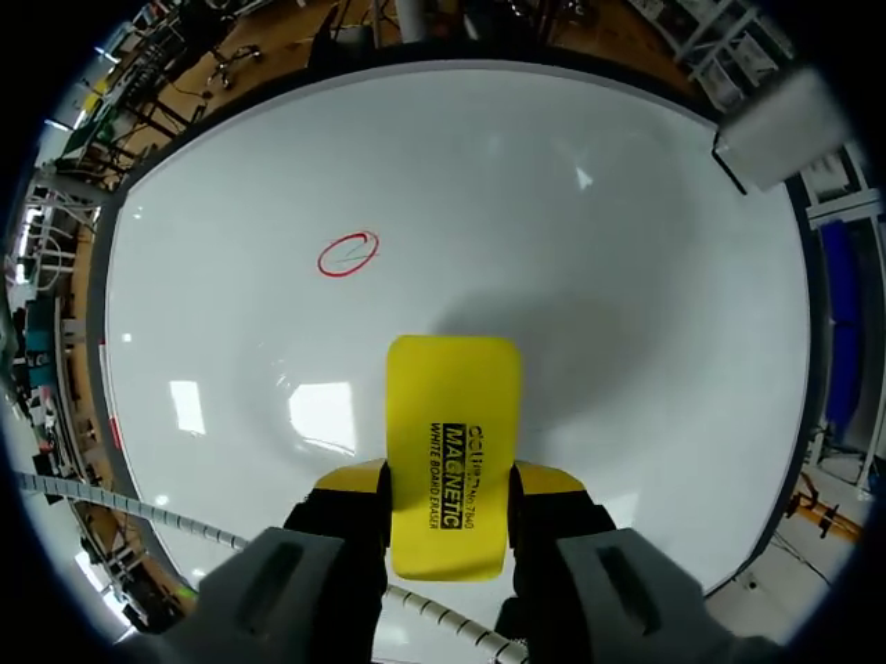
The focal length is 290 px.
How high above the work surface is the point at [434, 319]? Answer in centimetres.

About 0.0 cm.

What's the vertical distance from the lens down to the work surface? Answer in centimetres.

About 15.3 cm.

